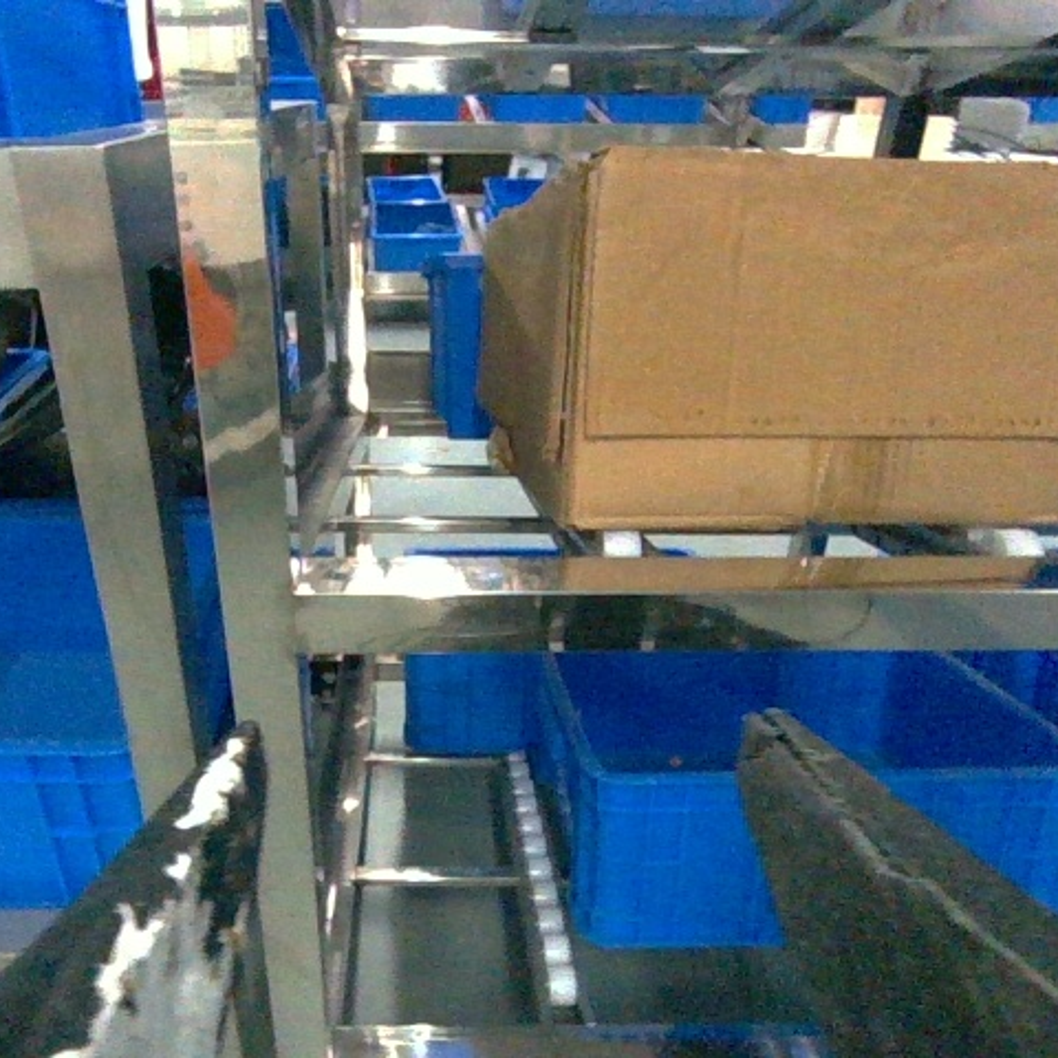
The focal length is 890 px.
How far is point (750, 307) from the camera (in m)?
0.466
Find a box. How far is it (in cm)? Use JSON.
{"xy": [693, 369], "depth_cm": 47.4}
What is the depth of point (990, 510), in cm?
51.8
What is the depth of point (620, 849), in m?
0.724
